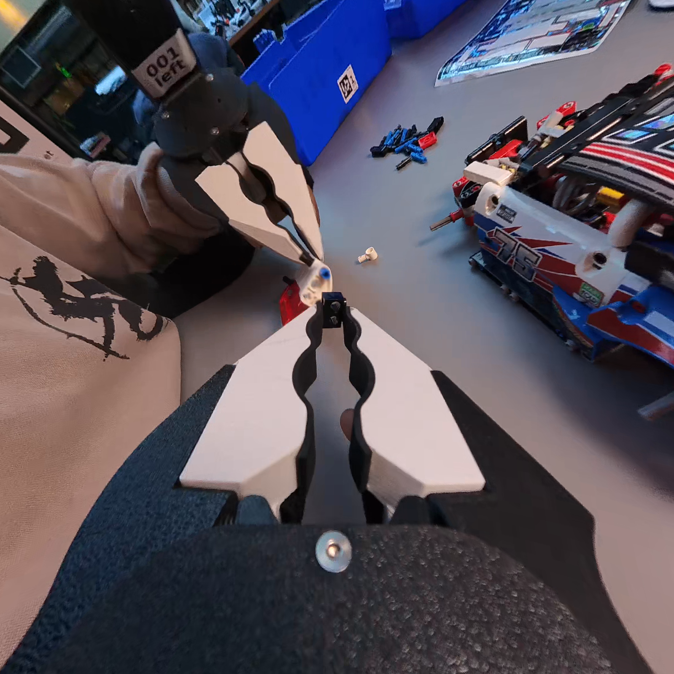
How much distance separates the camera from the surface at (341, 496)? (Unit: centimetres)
In this image, the depth of the surface at (341, 496) is roughly 16.9 centimetres.
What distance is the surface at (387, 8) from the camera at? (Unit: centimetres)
Relative to the camera, the surface at (387, 8) sits at a depth of 47.2 centimetres.
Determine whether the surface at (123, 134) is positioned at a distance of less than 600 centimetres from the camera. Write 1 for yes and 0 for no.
1
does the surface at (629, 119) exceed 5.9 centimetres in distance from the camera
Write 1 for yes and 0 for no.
1
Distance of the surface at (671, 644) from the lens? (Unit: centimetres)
The distance from the camera to the surface at (671, 644) is 9.4 centimetres.
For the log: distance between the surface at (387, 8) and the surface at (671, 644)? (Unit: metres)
The distance of the surface at (387, 8) from the surface at (671, 644) is about 0.708 metres.
